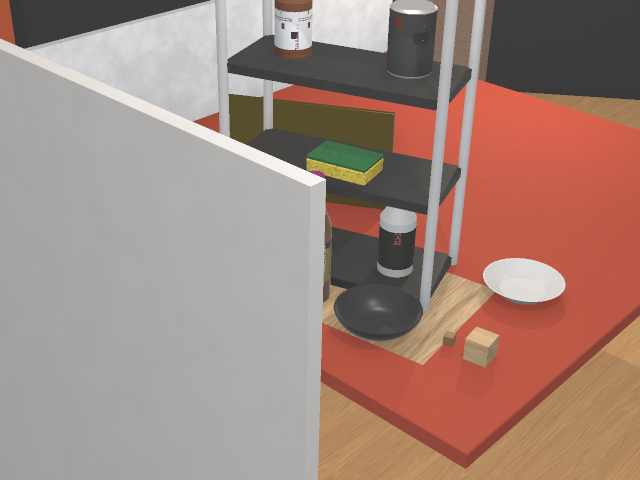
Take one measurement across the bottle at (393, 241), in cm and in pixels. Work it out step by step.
Physical span ≈ 6.0 cm
Edge pixels: (379, 240), (414, 243)
Span in the image = sqrt((414 - 379)^2 + (243 - 240)^2) = 35 px
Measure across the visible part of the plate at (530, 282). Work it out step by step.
Physical span ≈ 14.0 cm
Edge pixels: (483, 275), (564, 287)
Span in the image = sqrt((564 - 483)^2 + (287 - 275)^2) = 82 px
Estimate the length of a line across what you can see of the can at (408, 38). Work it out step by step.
Physical span ≈ 7.3 cm
Edge pixels: (388, 37), (434, 40)
Span in the image = sqrt((434 - 388)^2 + (40 - 37)^2) = 46 px
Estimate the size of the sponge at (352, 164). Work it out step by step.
Physical span ≈ 12.5 cm
Edge pixels: (308, 153), (380, 171)
Span in the image = sqrt((380 - 308)^2 + (171 - 153)^2) = 74 px
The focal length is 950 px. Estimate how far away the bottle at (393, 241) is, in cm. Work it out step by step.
Distance from the camera = focal length * physical span / span in the image = 950 * 6.0 / 35 = 162.9 cm
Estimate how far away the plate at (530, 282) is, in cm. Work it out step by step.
Distance from the camera = focal length * physical span / span in the image = 950 * 14.0 / 82 = 162.2 cm
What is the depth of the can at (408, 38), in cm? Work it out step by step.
Distance from the camera = focal length * physical span / span in the image = 950 * 7.3 / 46 = 150.8 cm
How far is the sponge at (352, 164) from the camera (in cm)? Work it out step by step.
Distance from the camera = focal length * physical span / span in the image = 950 * 12.5 / 74 = 160.5 cm
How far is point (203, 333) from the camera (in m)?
1.02
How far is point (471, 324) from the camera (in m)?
1.58
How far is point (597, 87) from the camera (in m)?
4.25
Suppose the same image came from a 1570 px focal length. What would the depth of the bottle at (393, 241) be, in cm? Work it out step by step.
Distance from the camera = focal length * physical span / span in the image = 1570 * 6.0 / 35 = 269.1 cm
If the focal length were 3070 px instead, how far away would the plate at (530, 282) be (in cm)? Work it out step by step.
Distance from the camera = focal length * physical span / span in the image = 3070 * 14.0 / 82 = 524.1 cm
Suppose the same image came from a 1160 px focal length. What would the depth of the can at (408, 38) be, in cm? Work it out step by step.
Distance from the camera = focal length * physical span / span in the image = 1160 * 7.3 / 46 = 184.1 cm
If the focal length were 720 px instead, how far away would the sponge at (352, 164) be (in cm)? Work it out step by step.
Distance from the camera = focal length * physical span / span in the image = 720 * 12.5 / 74 = 121.6 cm
